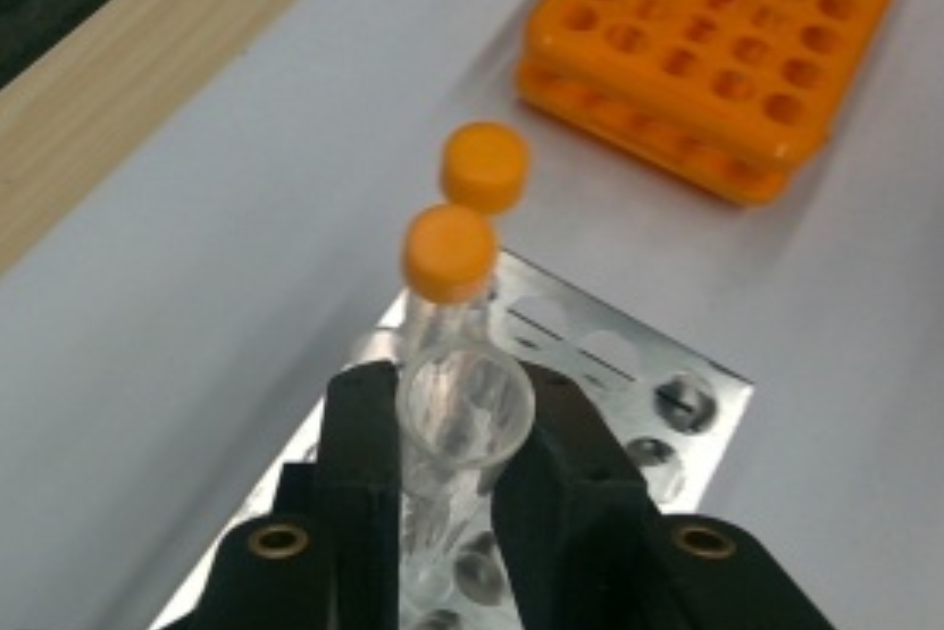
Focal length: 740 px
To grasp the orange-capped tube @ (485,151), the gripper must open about 0.02 meters.
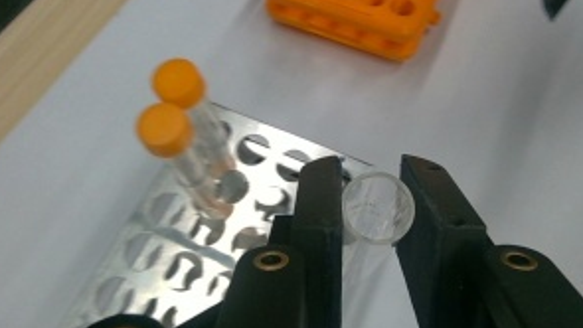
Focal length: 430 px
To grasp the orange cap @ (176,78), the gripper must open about 0.02 meters.
